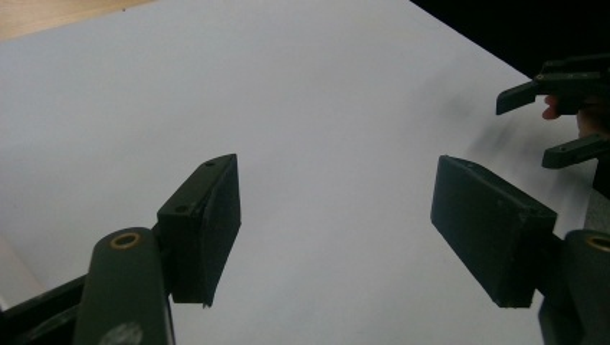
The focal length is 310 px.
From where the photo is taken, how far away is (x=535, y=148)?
0.37 m

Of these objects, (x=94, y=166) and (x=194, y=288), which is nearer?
(x=194, y=288)

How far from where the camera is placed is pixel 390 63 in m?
0.39

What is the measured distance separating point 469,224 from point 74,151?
25.9cm

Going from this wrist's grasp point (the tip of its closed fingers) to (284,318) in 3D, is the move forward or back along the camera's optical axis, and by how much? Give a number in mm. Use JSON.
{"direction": "forward", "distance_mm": 88}

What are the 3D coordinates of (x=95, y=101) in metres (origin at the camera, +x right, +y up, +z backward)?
(-0.171, 0.058, -0.255)

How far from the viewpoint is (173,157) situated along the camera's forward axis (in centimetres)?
24.5

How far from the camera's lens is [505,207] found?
0.245 feet

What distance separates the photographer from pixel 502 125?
0.38m

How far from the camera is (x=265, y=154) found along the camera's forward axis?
26.8 centimetres

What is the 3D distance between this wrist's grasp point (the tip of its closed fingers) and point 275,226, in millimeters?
130

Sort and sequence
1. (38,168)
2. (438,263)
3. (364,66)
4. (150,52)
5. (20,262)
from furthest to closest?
(364,66), (150,52), (438,263), (38,168), (20,262)

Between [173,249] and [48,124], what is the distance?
23.7 centimetres

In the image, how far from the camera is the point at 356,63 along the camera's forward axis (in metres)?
0.38

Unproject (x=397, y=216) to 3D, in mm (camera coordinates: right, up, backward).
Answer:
(81, -38, -268)

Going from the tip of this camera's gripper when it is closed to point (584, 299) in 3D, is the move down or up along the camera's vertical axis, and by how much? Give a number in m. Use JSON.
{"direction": "down", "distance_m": 0.016}

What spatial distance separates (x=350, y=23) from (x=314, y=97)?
16.7cm

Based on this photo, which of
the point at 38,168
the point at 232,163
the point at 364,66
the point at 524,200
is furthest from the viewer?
the point at 364,66

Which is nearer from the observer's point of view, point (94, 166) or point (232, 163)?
point (232, 163)

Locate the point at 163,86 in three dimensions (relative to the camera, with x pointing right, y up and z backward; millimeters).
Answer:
(-127, 77, -280)

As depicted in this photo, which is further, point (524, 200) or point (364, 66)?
point (364, 66)

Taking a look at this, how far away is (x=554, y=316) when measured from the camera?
0.07 metres

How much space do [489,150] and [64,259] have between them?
15.74 inches

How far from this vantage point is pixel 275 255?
0.730 ft

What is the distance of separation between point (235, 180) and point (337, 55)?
317 mm

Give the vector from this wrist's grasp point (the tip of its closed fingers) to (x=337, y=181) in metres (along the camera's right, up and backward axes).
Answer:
(0.019, -0.002, -0.159)

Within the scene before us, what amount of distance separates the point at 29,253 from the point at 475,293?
310 mm
